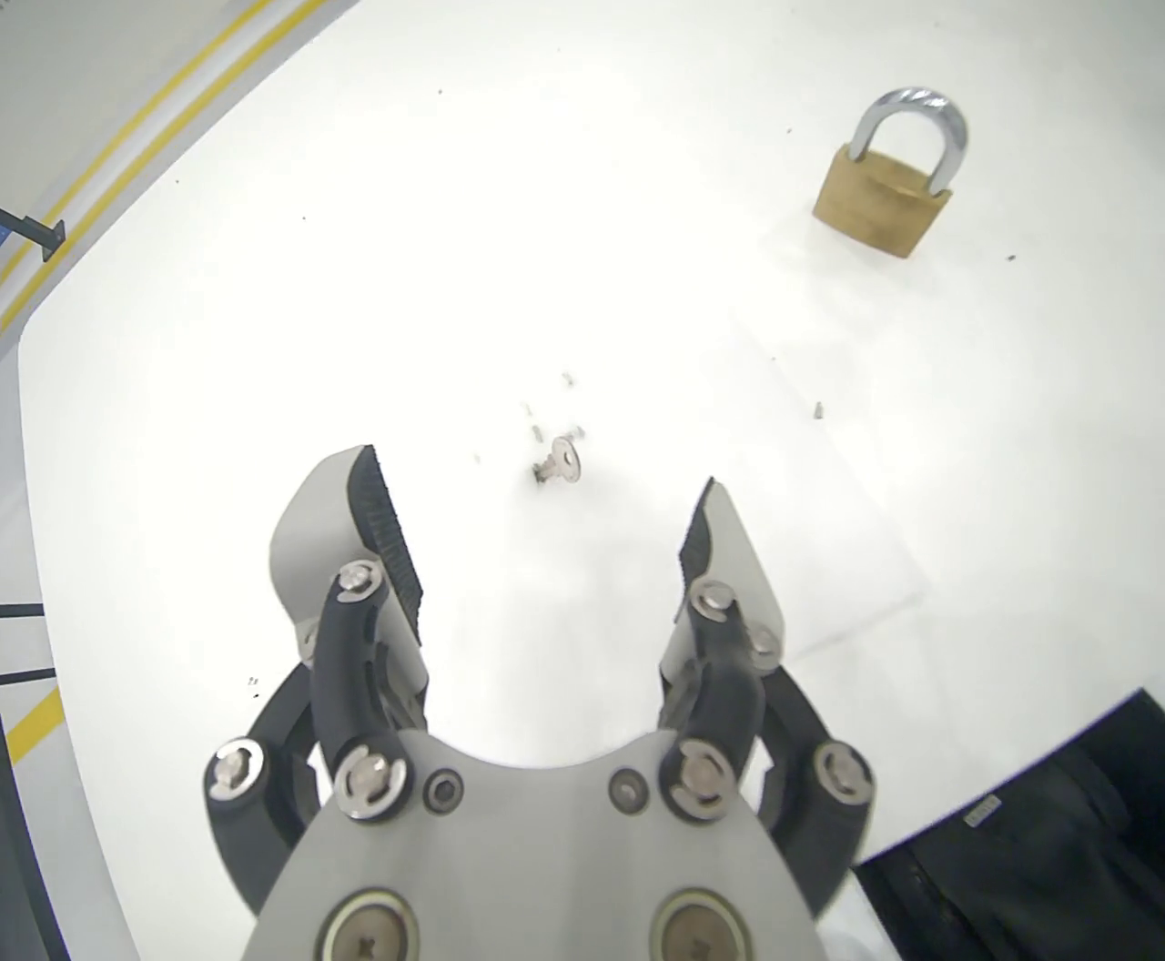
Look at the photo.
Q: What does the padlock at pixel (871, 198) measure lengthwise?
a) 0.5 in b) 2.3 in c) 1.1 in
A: b)
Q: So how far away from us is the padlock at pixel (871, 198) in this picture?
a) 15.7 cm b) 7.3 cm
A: a)
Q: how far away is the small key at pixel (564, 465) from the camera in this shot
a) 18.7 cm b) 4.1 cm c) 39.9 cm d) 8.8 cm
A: a)
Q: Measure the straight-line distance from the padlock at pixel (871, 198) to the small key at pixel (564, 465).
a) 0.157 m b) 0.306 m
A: a)
